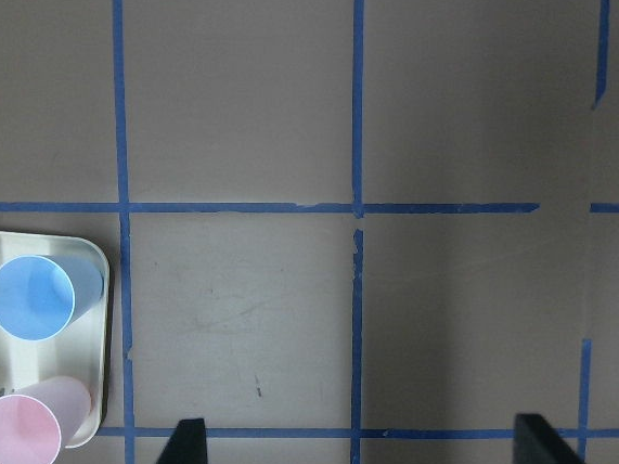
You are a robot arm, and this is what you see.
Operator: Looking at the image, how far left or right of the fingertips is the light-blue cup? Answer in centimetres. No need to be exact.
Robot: left: 29
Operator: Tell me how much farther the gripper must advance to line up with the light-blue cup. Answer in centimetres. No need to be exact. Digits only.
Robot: 33
